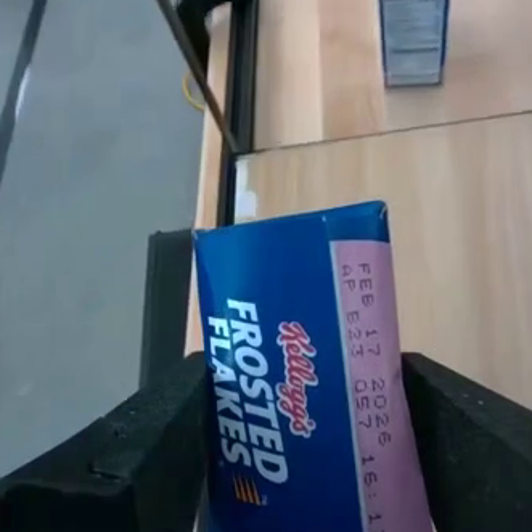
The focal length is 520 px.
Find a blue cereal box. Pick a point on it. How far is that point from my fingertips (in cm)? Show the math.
Where the fingertips would meet: at (308, 374), depth ≈ 11.0 cm
Blue cereal box: at (317, 495), depth ≈ 8.2 cm
Ahead = object depth − fingertip depth = 8.2 − 11.0 = -2.8 cm
Right of the fingertips ≈ -0.1 cm
Down from the fingertips ≈ 1.5 cm
Distance = √(ahead² + right² + down²) = √((-2.8)² + (-0.1)² + 1.5²) = 3.2 cm
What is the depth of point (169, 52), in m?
1.733
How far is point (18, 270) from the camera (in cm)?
152.0
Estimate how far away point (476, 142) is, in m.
0.295
